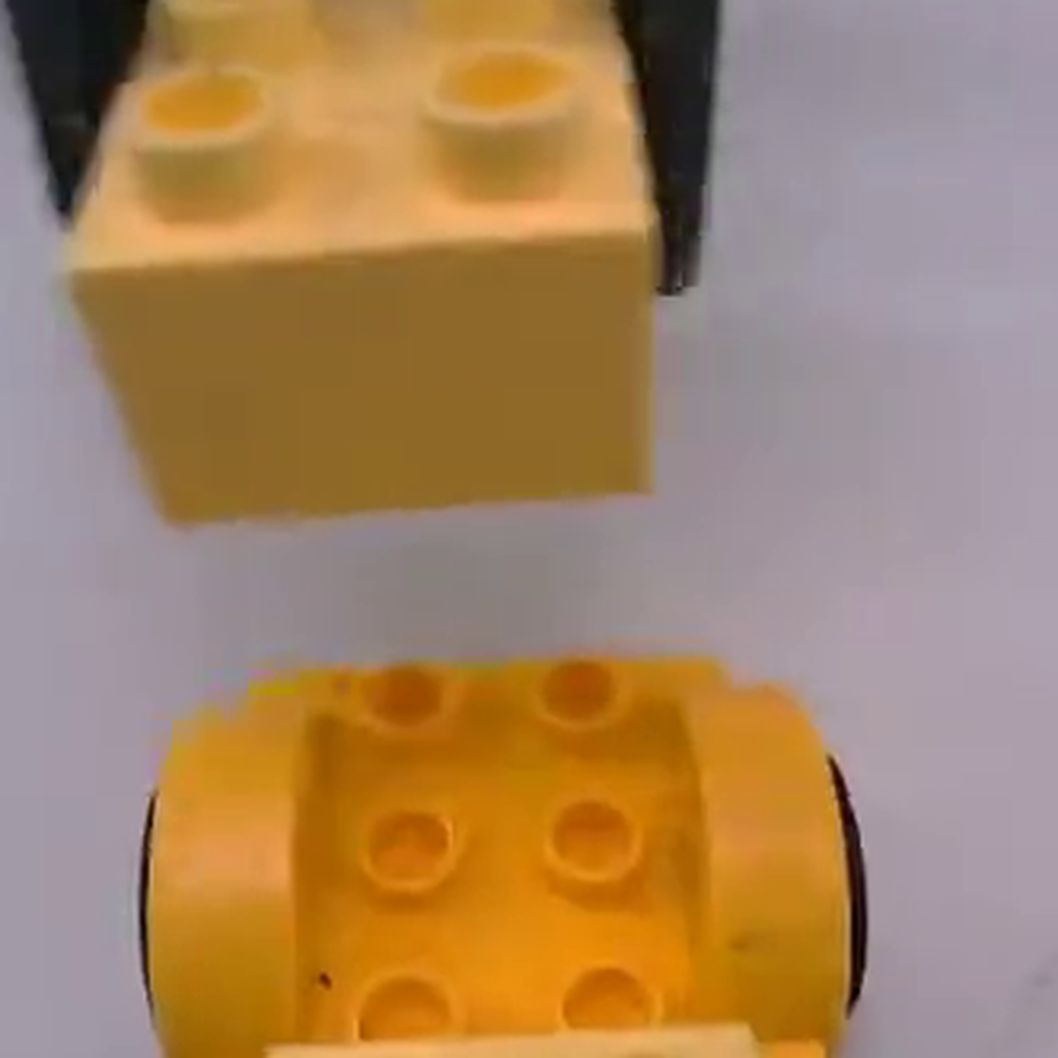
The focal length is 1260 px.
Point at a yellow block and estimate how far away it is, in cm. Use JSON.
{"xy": [409, 852], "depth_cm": 11.1}
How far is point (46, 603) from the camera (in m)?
0.159
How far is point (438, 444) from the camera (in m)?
0.078
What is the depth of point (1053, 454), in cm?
18.0
